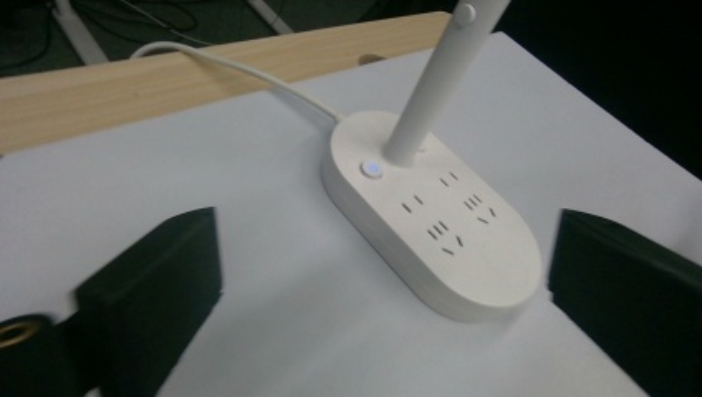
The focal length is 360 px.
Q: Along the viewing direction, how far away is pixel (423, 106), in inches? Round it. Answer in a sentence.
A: The z-distance from the camera to pixel (423, 106) is 9 inches.
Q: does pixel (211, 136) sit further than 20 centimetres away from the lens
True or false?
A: True
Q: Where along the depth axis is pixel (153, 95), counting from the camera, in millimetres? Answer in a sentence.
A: In camera coordinates, pixel (153, 95) has a depth of 301 millimetres.
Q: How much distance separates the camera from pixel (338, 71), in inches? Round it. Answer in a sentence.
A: Pixel (338, 71) appears at a camera distance of 14 inches.
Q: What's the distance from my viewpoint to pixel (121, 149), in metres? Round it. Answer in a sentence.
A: Measured from the camera, pixel (121, 149) is 0.24 metres away.
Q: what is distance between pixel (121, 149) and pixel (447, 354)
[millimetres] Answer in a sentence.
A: Measured point to point, pixel (121, 149) and pixel (447, 354) are 250 millimetres apart.
